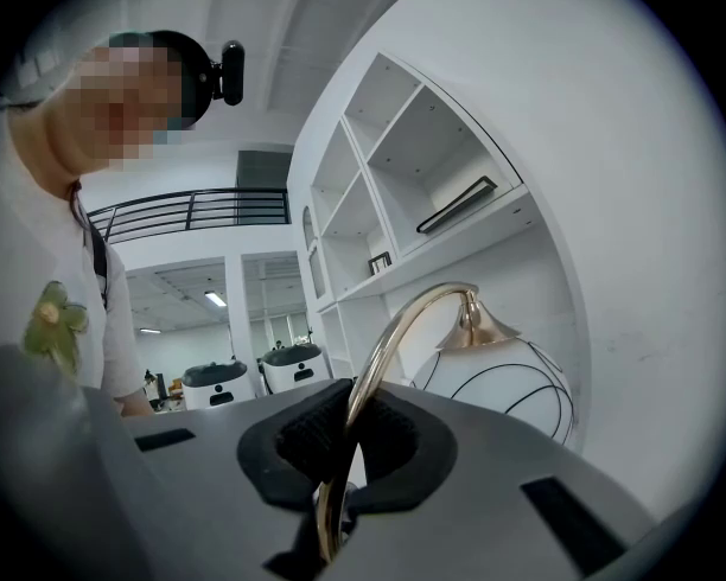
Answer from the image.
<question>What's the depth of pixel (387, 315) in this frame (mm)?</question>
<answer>approx. 862 millimeters</answer>
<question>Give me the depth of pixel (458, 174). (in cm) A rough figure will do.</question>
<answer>approx. 46 centimeters</answer>
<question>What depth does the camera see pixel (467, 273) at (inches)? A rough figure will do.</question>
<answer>approx. 20 inches</answer>
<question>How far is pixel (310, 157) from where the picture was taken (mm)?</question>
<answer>approx. 1560 millimeters</answer>
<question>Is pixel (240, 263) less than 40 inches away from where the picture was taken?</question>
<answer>no</answer>
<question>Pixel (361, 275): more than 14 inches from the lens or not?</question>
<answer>yes</answer>
